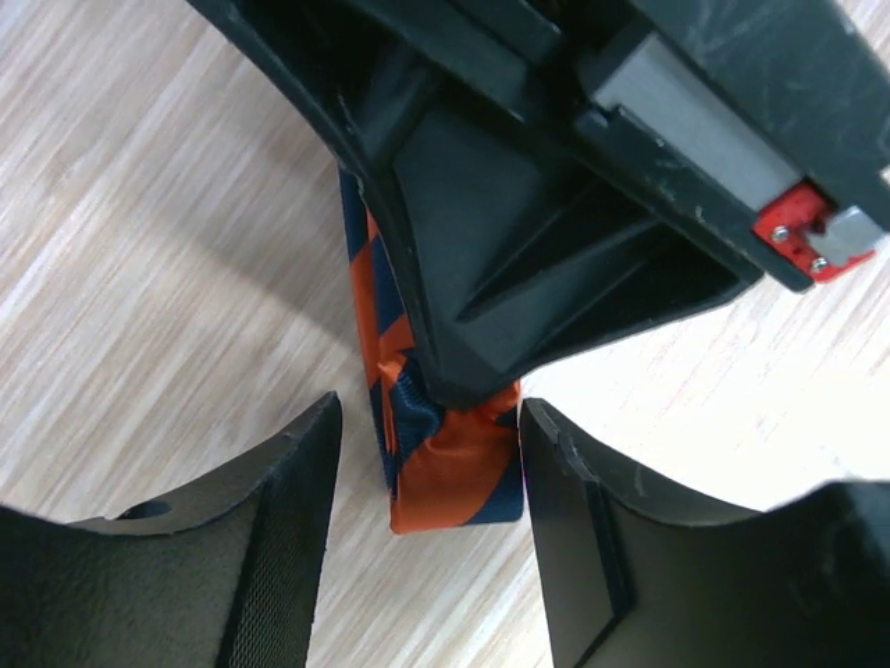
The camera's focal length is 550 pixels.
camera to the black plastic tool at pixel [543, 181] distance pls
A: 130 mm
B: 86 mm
B
